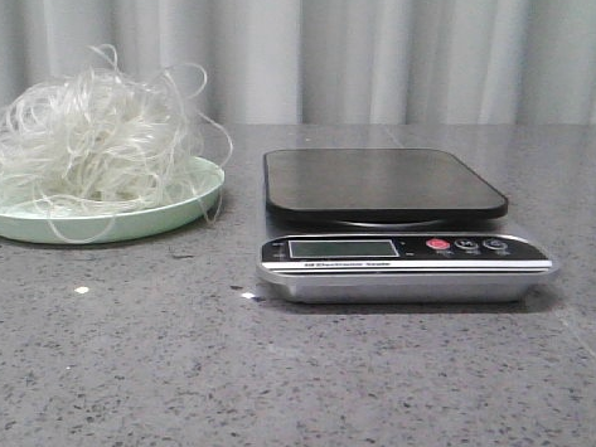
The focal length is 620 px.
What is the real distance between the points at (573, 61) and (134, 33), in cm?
56.7
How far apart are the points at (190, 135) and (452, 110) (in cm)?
34.6
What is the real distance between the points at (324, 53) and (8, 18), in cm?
39.5
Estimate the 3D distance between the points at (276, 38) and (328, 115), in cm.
14.3
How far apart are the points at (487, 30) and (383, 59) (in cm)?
13.0
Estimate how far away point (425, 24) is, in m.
0.775
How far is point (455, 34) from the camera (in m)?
0.790
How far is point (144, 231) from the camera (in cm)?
38.2
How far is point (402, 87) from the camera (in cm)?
78.7
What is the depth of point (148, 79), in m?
0.806
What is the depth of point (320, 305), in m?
0.301
